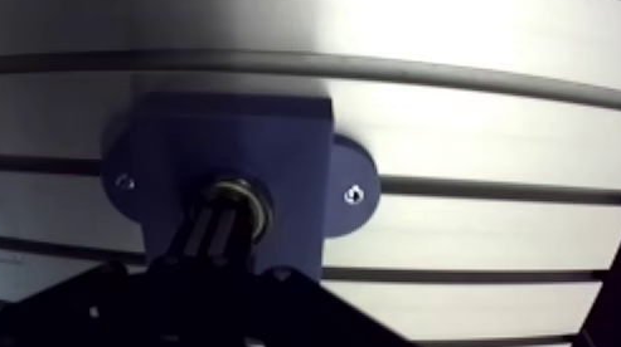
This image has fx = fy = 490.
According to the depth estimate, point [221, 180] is 17 centimetres from the camera.
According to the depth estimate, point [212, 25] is 17 centimetres from the camera.
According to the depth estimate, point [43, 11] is 17 centimetres from the camera.
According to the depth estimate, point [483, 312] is 24 centimetres from the camera.
